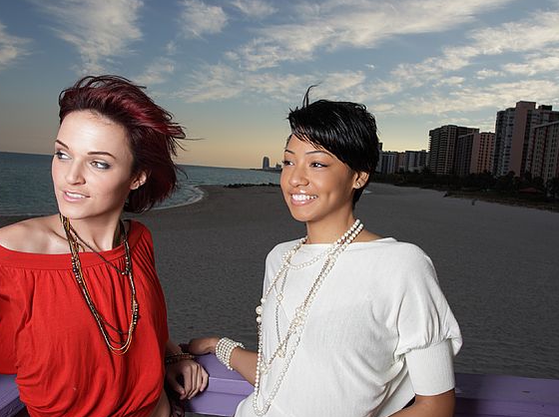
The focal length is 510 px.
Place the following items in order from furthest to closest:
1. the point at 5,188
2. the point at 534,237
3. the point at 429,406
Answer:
the point at 5,188 → the point at 534,237 → the point at 429,406

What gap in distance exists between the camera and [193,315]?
5.91 m

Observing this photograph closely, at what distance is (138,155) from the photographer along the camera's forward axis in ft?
4.24

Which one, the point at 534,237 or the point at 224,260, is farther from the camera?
the point at 534,237

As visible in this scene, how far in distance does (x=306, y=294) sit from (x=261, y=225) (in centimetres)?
1492

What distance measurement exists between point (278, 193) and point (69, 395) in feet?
126

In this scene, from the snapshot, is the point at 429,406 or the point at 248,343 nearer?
the point at 429,406

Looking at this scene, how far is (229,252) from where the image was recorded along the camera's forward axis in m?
10.4

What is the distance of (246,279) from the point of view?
7.89 meters

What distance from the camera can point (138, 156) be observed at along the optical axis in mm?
1292

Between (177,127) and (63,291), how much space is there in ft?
1.65

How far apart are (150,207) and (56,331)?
1.60 feet

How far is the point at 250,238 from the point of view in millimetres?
12789

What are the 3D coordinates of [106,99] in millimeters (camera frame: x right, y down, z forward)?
(-409, -255, 1238)

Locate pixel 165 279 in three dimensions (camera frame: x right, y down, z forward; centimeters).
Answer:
(-173, 109, 769)

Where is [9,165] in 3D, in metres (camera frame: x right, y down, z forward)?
(-38.55, -6.06, 74.00)

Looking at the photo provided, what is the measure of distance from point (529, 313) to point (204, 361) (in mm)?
6484

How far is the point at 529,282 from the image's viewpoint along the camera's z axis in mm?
9017

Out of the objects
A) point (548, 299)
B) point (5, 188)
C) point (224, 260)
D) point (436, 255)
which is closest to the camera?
point (548, 299)

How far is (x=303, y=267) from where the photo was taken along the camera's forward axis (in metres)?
1.25

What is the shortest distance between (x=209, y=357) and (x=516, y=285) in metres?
8.29

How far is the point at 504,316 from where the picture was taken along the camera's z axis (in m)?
6.57

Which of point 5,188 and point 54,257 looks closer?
point 54,257
